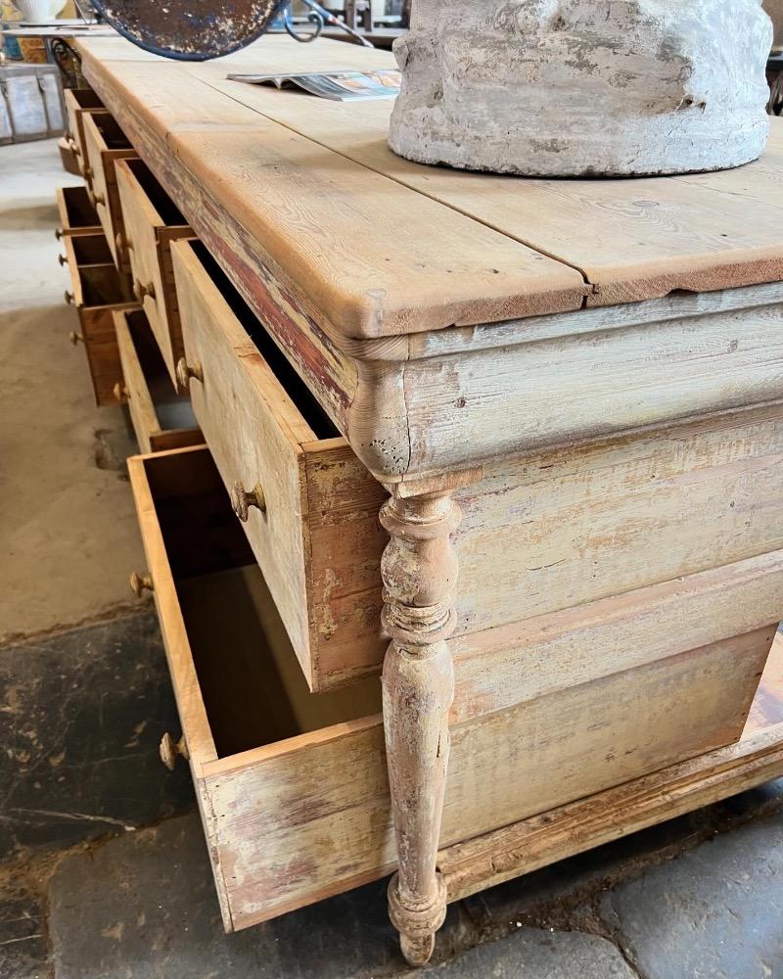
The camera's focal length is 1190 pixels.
how long is the magazine on table at (334, 84)
A rough figure will do. Reply in plain English.
Answer:
Around 35 centimeters, longest side.
How far is the magazine on table at (334, 84) located from the drawer front at (250, 439)? A rough figure will do. Reply in plain English.
Answer:
~120 centimeters
